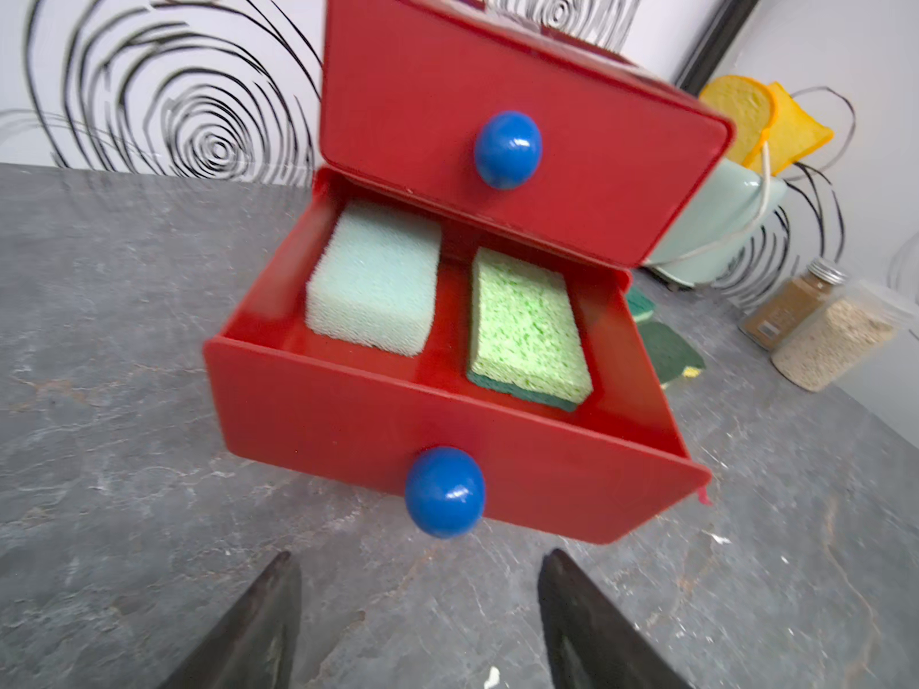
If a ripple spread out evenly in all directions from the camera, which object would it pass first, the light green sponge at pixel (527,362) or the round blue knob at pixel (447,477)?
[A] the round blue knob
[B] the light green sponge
A
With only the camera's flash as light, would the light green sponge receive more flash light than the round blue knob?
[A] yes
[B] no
B
